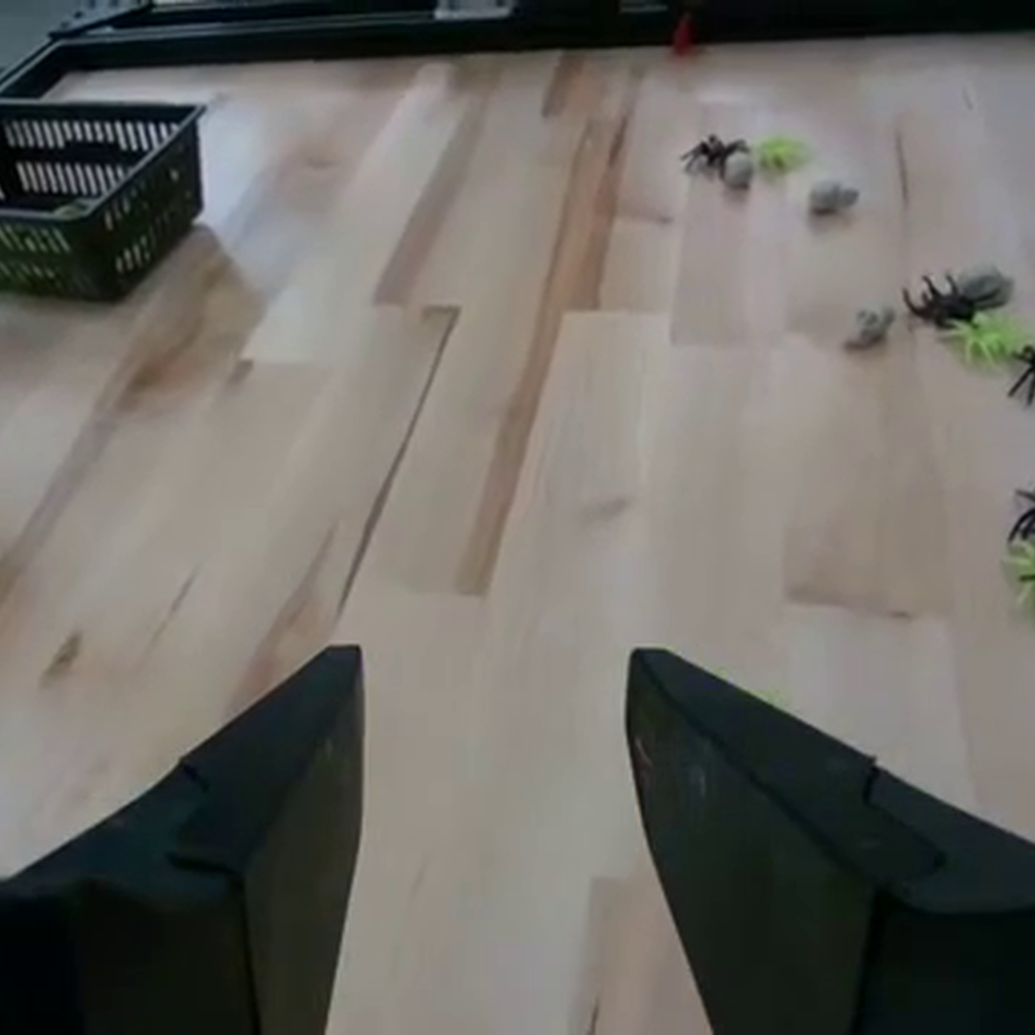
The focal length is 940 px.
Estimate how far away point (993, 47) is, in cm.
49.5
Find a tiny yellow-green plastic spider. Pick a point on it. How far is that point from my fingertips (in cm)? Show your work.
Where the fingertips would meet: pixel (500, 689), depth ≈ 11.0 cm
Tiny yellow-green plastic spider: pixel (990, 334), depth ≈ 33.6 cm
Ahead = object depth - fingertip depth = 33.6 - 11.0 = 22.6 cm
Right of the fingertips ≈ 20.0 cm
Down from the fingertips ≈ -8.9 cm
Straight-line distance = √(ahead² + right² + down²) = √(22.6² + 20.0² + (-8.9)²) = 31.5 cm
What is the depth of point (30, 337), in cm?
43.1
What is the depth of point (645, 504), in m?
0.306
